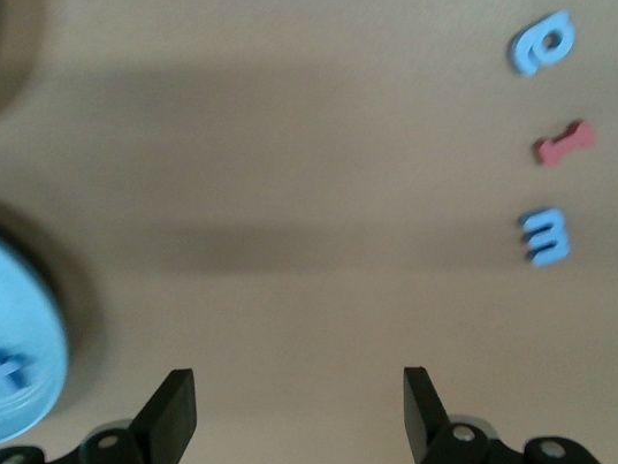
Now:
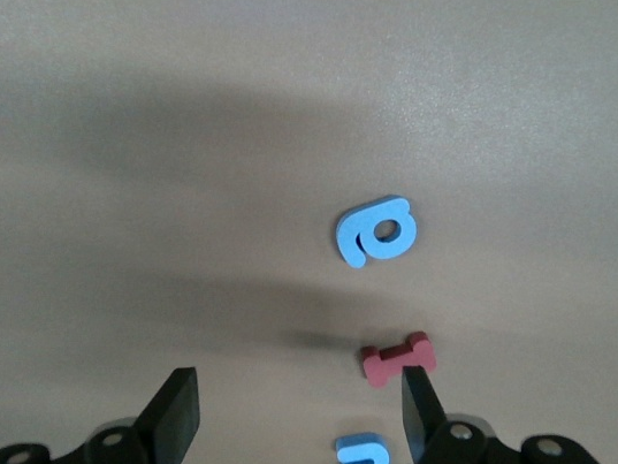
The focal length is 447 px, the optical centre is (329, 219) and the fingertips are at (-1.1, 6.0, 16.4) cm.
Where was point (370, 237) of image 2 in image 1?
[540, 47]
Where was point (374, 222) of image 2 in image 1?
[542, 35]
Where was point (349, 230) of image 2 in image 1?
[523, 46]
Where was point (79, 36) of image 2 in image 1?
out of view
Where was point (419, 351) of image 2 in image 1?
[580, 133]
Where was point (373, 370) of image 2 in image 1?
[546, 154]
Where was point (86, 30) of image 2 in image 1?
out of view
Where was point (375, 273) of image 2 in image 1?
[544, 77]
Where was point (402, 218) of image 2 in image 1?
[563, 26]
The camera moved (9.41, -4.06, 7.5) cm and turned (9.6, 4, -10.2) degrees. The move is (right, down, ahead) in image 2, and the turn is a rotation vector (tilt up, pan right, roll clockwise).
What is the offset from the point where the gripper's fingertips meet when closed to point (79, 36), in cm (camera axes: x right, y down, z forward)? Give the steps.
Same point in image 1: out of view, so can't triangulate
Depth ≈ 17.0 cm
Right of the camera ≈ -9.6 cm
Down from the camera ≈ -7.1 cm
Offset = (right, down, depth) - fingertips = (-9.6, -7.1, 17.0) - (-1.1, 6.0, 16.4) = (-8.5, -13.1, 0.6) cm
Would the fingertips close on that exact spot? no
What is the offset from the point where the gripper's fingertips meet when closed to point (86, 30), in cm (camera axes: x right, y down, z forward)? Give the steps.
Same point in image 1: out of view, so can't triangulate
Depth ≈ 17.0 cm
Right of the camera ≈ -9.4 cm
Down from the camera ≈ -7.3 cm
Offset = (right, down, depth) - fingertips = (-9.4, -7.3, 17.0) - (-1.1, 6.0, 16.4) = (-8.3, -13.3, 0.6) cm
Would the fingertips close on that exact spot? no
